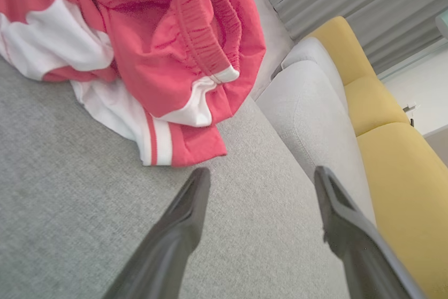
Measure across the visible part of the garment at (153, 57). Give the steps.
Physical size ≈ 16.9 cm
Edges: (4, 57), (262, 57)
Size in pixels = 262 − 4 = 258 px
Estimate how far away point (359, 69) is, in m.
2.70
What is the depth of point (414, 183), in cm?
108.1
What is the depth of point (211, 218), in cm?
20.1
